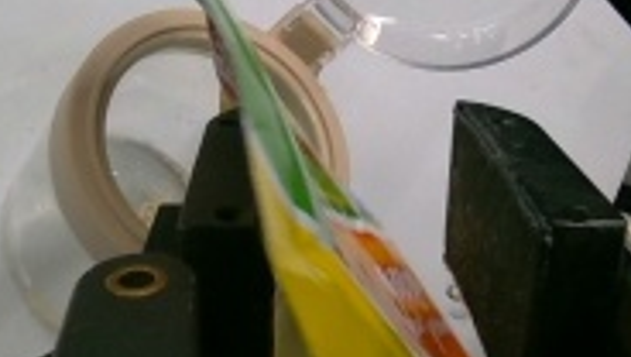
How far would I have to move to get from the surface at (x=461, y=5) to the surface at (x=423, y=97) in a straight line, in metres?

Just about 0.175 m.

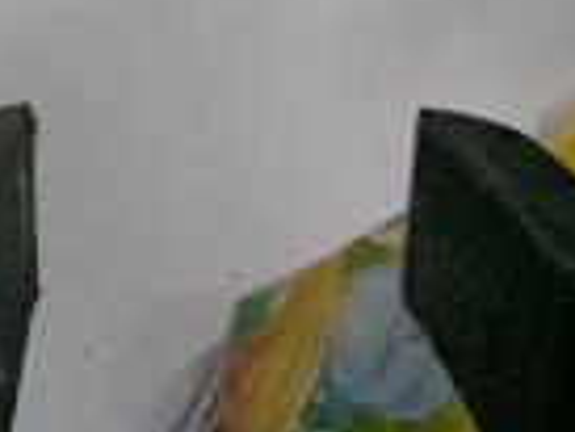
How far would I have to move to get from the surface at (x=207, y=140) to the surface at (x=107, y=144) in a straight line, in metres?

Just about 0.032 m.

